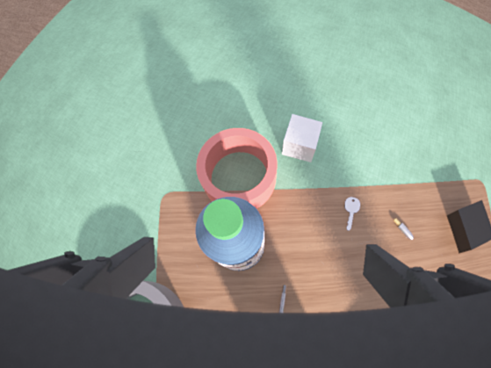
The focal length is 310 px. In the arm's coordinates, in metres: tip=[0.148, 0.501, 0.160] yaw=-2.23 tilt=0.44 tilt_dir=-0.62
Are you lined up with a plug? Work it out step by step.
Plug: pixel (403, 229)
Going straight down, the gripper lands at: (262, 276)
Offset right in the picture ≈ 0.185 m
Offset up in the picture ≈ 0.057 m
Picture right, in the arm's axes = (cos(yaw), sin(yaw)) = (cos(-2.23), sin(-2.23)) = (-0.612, -0.790)
Picture up, in the arm's axes = (-sin(yaw), cos(yaw)) = (0.790, -0.612)
Move = offset right · picture right + offset up · picture up = 0.185 · (-0.612, -0.790) + 0.057 · (0.790, -0.612) = (-0.068, -0.181) m
New position = tip + move = (0.148, 0.501) + (-0.068, -0.181) = (0.080, 0.320) m
Distance to move = √((-0.068)² + (-0.181)²) = 0.193 m
Lined up (within 0.02 m)? 0.193 ≥ 0.02, so no
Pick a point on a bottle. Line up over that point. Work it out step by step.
Bottle: pixel (226, 227)
Going straight down, the gripper lands at: (262, 276)
Offset right in the picture ≈ -0.027 m
Offset up in the picture ≈ 0.031 m
Picture right, in the arm's axes = (cos(yaw), sin(yaw)) = (cos(-2.23), sin(-2.23)) = (-0.612, -0.790)
Picture up, in the arm's axes = (-sin(yaw), cos(yaw)) = (0.790, -0.612)
Move = offset right · picture right + offset up · picture up = -0.027 · (-0.612, -0.790) + 0.031 · (0.790, -0.612) = (0.041, 0.002) m
New position = tip + move = (0.148, 0.501) + (0.041, 0.002) = (0.189, 0.503) m
Distance to move = √(0.041² + 0.002²) = 0.041 m
Already lined up (within 0.02 m)? 0.041 ≥ 0.02, so no
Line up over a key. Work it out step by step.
Key: pixel (351, 209)
Going straight down, the gripper lands at: (262, 276)
Offset right in the picture ≈ 0.114 m
Offset up in the picture ≈ 0.087 m
Picture right, in the arm's axes = (cos(yaw), sin(yaw)) = (cos(-2.23), sin(-2.23)) = (-0.612, -0.790)
Picture up, in the arm's axes = (-sin(yaw), cos(yaw)) = (0.790, -0.612)
Move = offset right · picture right + offset up · picture up = 0.114 · (-0.612, -0.790) + 0.087 · (0.790, -0.612) = (-0.001, -0.143) m
New position = tip + move = (0.148, 0.501) + (-0.001, -0.143) = (0.147, 0.358) m
Distance to move = √((-0.001)² + (-0.143)²) = 0.143 m
Already lined up (within 0.02 m)? 0.143 ≥ 0.02, so no
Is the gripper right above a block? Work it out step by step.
Block: pixel (301, 138)
Going straight down, the gripper lands at: (262, 276)
Offset right in the picture ≈ 0.044 m
Offset up in the picture ≈ 0.170 m
Picture right, in the arm's axes = (cos(yaw), sin(yaw)) = (cos(-2.23), sin(-2.23)) = (-0.612, -0.790)
Picture up, in the arm's axes = (-sin(yaw), cos(yaw)) = (0.790, -0.612)
Move = offset right · picture right + offset up · picture up = 0.044 · (-0.612, -0.790) + 0.170 · (0.790, -0.612) = (0.107, -0.139) m
New position = tip + move = (0.148, 0.501) + (0.107, -0.139) = (0.255, 0.362) m
Distance to move = √(0.107² + (-0.139)²) = 0.175 m
Lined up (within 0.02 m)? 0.175 ≥ 0.02, so no
